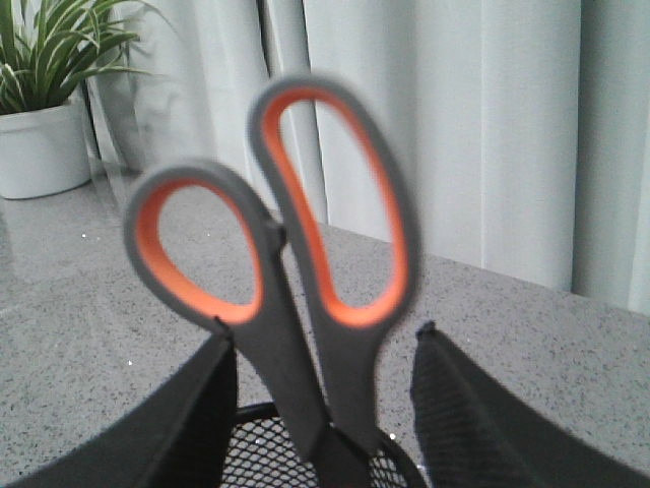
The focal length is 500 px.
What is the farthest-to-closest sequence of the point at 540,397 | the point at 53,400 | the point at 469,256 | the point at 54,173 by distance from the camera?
the point at 54,173 → the point at 469,256 → the point at 53,400 → the point at 540,397

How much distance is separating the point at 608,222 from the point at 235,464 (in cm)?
33.1

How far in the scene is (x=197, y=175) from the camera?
0.360ft

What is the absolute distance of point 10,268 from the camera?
1.800 feet

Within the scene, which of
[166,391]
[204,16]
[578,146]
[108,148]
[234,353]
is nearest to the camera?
[166,391]

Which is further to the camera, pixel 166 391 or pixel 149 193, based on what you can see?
pixel 149 193

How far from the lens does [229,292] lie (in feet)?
1.478

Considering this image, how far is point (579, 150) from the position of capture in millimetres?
378

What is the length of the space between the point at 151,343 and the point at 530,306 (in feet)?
0.954

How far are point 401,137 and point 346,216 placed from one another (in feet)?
0.369

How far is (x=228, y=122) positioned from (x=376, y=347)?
1.986 feet

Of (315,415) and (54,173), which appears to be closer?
(315,415)

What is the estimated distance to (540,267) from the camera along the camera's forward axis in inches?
16.07

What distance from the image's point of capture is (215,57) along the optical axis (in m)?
0.641

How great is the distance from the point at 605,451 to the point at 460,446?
0.214 metres

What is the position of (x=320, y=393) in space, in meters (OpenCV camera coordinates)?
(-0.002, 0.038, 0.119)

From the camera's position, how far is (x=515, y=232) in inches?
16.09

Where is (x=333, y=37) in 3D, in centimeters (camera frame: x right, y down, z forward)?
(0.5, -19.1, 48.6)

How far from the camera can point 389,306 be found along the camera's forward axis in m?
0.117

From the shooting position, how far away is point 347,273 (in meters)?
0.464

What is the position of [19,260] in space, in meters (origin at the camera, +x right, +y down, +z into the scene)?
(-0.350, 0.031, 0.569)

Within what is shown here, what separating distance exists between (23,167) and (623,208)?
82.8 centimetres

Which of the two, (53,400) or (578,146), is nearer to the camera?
(53,400)
